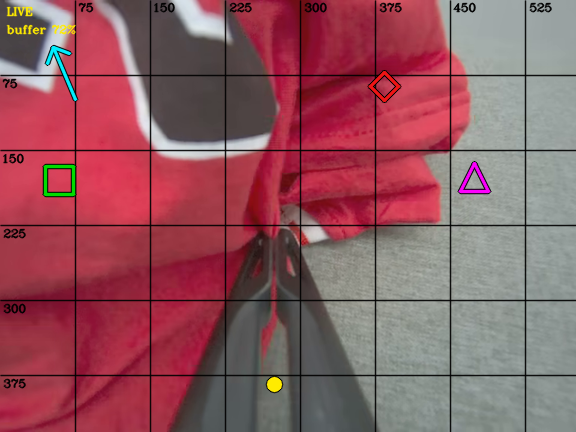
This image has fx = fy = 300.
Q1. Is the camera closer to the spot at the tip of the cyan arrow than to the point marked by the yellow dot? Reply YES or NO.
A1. YES

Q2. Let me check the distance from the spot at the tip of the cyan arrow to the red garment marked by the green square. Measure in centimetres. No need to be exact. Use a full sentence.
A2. Going straight from the spot at the tip of the cyan arrow to the red garment marked by the green square covers 2 cm.

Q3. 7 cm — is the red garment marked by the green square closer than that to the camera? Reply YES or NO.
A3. YES

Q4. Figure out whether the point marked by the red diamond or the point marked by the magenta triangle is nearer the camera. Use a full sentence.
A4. Measured from the camera, the closer of the point marked by the magenta triangle and the point marked by the red diamond is the point marked by the red diamond.

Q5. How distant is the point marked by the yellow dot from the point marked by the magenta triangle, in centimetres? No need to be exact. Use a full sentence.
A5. distance from the point marked by the magenta triangle to the point marked by the yellow dot is roughly 13 cm

